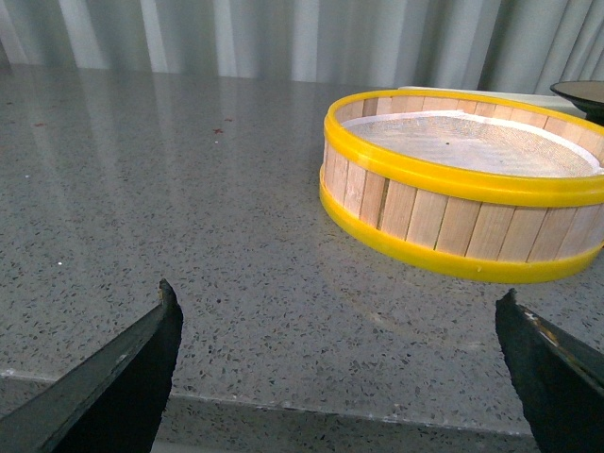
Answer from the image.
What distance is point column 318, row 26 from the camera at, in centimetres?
approximately 69.5 centimetres
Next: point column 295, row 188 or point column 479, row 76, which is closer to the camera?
point column 295, row 188
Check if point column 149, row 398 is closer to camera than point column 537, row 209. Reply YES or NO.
YES
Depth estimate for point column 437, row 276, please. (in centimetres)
approximately 23.2 centimetres
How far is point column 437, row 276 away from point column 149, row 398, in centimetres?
approximately 19.1 centimetres
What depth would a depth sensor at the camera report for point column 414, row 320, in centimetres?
approximately 19.9 centimetres
